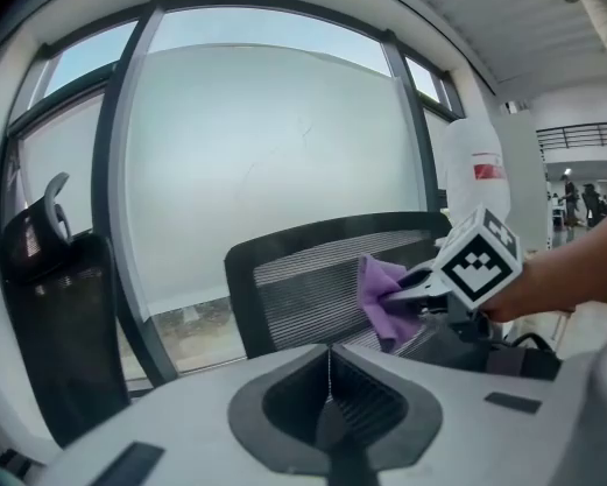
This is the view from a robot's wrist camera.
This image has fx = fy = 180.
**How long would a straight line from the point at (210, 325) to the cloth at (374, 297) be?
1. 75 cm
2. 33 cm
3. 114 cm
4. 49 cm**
1

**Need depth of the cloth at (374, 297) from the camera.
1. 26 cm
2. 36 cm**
1

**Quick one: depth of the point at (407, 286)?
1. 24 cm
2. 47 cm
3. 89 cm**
1

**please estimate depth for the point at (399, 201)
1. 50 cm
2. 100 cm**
2

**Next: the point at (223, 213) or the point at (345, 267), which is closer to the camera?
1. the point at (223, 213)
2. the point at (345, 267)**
2

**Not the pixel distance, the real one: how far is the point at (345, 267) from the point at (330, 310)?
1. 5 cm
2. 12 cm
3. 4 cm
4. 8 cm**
4

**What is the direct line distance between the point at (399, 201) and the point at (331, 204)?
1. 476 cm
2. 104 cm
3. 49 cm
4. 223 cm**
3

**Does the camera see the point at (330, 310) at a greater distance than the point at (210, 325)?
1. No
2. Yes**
1

